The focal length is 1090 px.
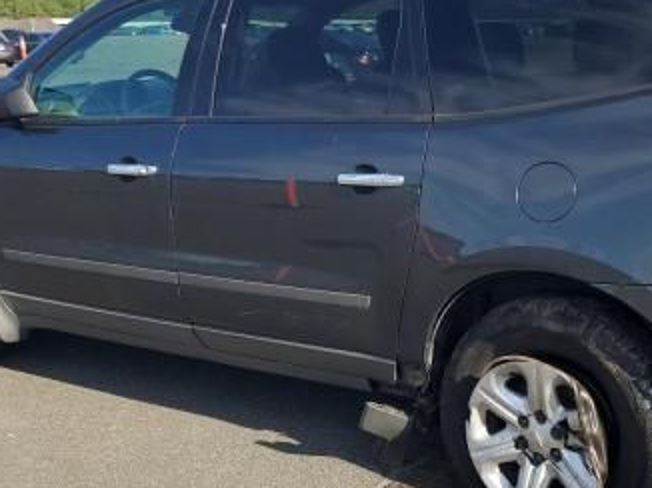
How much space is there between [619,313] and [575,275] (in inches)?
7.7

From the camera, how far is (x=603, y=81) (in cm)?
317

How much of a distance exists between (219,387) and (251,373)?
0.23 metres

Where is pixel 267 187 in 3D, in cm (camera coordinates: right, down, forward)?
(-20, -20, 380)

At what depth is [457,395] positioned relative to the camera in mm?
3491

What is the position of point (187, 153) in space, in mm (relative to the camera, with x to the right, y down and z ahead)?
(-504, -332, 4062)

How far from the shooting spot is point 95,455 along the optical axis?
4.18 metres

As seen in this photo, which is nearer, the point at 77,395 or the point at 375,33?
the point at 375,33

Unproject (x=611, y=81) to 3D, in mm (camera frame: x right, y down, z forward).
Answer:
(840, -483, 3157)

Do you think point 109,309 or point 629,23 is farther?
point 109,309

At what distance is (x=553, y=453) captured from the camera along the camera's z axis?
10.9 ft

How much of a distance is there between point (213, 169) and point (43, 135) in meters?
1.01

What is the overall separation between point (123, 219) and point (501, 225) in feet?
5.48

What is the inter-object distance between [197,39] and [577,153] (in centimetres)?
169

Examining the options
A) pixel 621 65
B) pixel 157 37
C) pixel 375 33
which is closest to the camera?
pixel 621 65

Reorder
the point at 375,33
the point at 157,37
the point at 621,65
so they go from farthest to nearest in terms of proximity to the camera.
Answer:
the point at 157,37, the point at 375,33, the point at 621,65

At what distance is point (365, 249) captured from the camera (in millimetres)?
3582

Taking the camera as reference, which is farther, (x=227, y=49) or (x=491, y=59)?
(x=227, y=49)

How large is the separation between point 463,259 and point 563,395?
0.52m

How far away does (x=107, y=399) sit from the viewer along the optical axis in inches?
188

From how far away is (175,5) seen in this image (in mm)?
4317

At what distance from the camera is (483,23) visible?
137 inches

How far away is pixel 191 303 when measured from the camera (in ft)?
13.6
